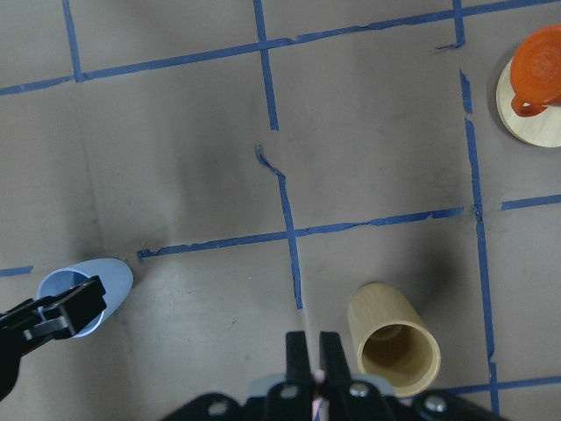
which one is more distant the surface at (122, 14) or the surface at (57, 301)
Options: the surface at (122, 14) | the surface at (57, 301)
the surface at (122, 14)
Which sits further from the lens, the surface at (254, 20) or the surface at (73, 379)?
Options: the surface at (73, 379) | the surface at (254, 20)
the surface at (73, 379)
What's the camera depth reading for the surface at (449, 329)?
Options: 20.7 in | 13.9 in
20.7 in
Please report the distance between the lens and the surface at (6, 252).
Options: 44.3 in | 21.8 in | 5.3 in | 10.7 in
21.8 in
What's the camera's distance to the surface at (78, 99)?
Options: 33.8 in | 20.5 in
20.5 in
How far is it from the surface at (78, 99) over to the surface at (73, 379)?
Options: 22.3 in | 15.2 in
15.2 in
